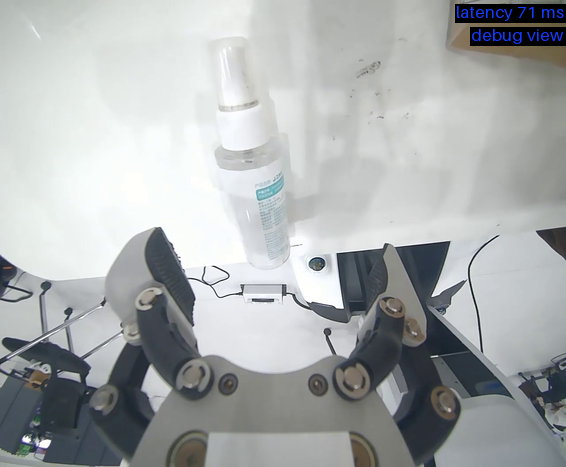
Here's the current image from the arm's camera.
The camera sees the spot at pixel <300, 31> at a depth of 10.0 cm.
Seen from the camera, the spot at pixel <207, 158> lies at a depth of 14.8 cm.
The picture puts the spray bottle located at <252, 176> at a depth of 11.7 cm.
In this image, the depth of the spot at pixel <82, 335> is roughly 188.5 cm.
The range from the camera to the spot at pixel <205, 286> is 131.7 cm.
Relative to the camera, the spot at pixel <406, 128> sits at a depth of 13.0 cm.
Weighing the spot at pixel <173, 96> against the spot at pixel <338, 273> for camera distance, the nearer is the spot at pixel <173, 96>.
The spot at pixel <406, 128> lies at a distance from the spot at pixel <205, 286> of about 135.2 cm.
